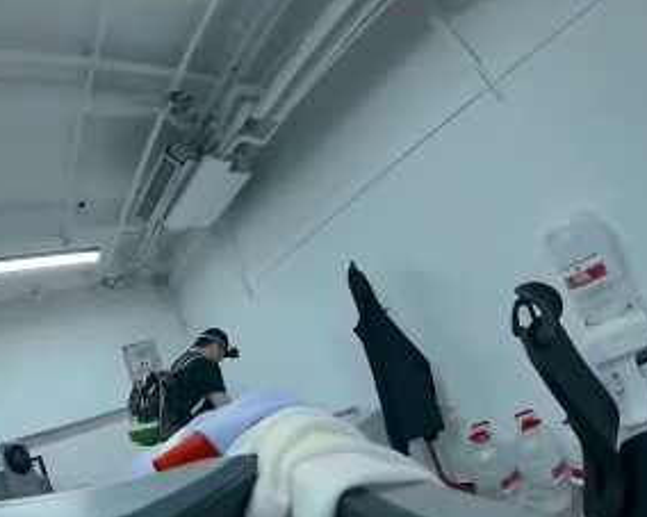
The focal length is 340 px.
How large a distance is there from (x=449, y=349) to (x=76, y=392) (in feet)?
11.595

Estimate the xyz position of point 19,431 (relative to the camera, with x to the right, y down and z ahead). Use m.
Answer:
(-2.889, 1.661, 2.307)

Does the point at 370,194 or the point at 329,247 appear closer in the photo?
the point at 370,194

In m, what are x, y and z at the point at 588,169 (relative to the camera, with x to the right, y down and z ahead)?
(1.201, -0.407, 1.369)

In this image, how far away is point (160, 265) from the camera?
3.997m

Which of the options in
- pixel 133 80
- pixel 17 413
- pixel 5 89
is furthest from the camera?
pixel 17 413

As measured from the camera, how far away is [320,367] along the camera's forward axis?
8.292ft

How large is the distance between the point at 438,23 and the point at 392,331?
1.741 metres

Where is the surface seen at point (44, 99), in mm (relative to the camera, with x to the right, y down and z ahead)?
(-1651, -1008, 1590)

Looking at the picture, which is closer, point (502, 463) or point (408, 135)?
point (502, 463)

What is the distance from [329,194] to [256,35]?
1.146 metres

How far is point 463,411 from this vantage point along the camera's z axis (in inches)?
70.97

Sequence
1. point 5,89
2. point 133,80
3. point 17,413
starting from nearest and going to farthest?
point 5,89 → point 133,80 → point 17,413

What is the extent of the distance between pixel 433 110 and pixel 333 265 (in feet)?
3.873

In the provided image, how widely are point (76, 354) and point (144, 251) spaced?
4.503 feet

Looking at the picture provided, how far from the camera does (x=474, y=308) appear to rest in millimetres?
1770

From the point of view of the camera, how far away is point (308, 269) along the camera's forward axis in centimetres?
258.4

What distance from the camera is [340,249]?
7.755ft

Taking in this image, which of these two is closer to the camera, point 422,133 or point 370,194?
point 422,133

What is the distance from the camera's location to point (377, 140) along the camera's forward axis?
211.5 cm

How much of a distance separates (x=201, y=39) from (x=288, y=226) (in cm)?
150.5

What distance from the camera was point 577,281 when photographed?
1281 millimetres

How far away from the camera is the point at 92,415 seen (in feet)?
9.442
